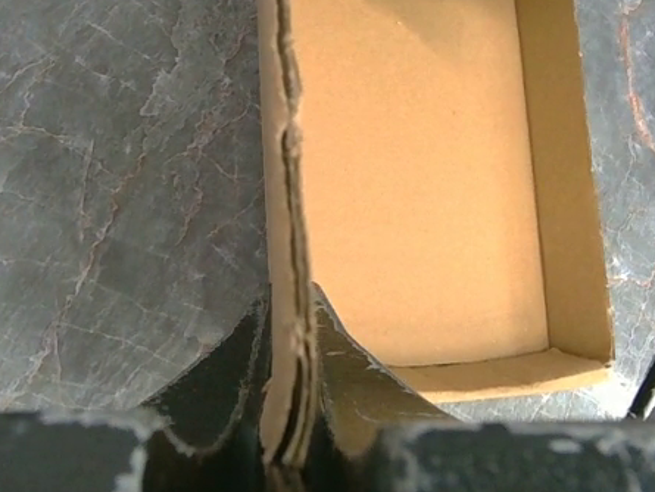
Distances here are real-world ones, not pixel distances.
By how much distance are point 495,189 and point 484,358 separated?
7.3 centimetres

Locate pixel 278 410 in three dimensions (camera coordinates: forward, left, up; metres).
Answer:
(0.082, 0.006, -0.021)

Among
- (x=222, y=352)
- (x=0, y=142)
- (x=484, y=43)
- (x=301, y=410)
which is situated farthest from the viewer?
(x=484, y=43)

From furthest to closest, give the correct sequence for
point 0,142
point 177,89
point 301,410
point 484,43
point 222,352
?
1. point 484,43
2. point 177,89
3. point 0,142
4. point 222,352
5. point 301,410

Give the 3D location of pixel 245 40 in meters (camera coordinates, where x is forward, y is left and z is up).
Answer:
(0.249, 0.033, 0.082)

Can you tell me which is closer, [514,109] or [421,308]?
[421,308]

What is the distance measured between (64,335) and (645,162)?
29.1 cm

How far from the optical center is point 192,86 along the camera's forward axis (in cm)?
23.8

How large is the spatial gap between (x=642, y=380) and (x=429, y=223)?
138 millimetres

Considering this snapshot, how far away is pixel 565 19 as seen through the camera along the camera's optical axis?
0.285 metres

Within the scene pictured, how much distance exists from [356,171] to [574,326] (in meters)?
0.117

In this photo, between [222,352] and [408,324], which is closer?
[222,352]

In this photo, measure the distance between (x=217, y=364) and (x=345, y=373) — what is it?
0.063ft

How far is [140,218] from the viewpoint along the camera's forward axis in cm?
22.4

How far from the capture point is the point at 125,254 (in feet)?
0.723

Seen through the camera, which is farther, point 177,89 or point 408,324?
point 408,324

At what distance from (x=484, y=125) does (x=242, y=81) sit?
0.110 meters

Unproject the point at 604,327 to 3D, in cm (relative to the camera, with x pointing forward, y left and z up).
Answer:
(27.2, -11.5, -3.4)

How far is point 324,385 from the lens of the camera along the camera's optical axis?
0.287 feet

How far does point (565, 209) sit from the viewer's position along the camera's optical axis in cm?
28.4

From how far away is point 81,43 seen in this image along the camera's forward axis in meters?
0.223

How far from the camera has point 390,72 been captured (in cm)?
26.6

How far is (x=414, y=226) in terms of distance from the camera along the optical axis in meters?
0.263
